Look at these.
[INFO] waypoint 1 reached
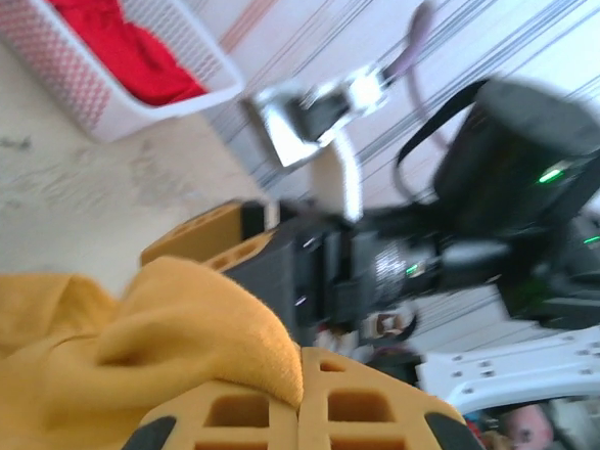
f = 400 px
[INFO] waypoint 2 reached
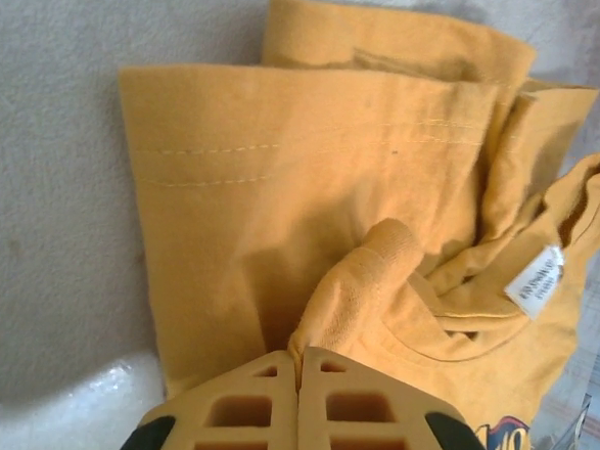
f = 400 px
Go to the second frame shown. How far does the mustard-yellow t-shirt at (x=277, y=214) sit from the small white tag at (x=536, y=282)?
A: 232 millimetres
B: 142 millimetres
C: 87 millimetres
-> B
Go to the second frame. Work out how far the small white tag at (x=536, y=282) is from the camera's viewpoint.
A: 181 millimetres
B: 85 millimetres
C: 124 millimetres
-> A
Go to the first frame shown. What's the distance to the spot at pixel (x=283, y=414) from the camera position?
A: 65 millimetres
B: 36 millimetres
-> A
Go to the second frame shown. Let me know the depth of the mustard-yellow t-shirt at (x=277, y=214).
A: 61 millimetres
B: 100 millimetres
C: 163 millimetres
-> B
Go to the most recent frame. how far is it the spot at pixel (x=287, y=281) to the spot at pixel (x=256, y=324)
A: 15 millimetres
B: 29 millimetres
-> A
